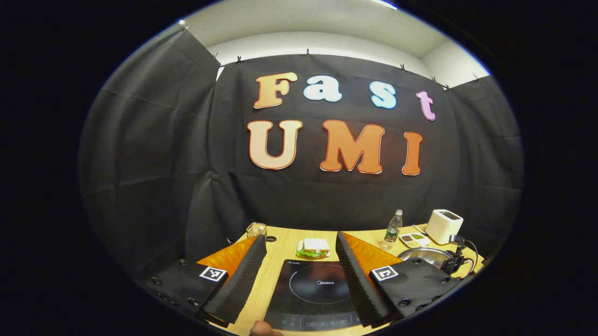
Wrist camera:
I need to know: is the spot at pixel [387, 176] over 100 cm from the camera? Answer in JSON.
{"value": false}
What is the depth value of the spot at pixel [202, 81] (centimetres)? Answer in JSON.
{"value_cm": 58.8}
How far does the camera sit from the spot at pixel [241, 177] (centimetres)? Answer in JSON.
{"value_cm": 77.2}
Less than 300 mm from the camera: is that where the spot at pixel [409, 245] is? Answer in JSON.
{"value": false}
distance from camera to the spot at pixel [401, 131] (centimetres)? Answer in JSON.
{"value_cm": 65.2}
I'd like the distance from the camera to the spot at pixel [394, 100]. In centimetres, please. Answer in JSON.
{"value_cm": 65.8}
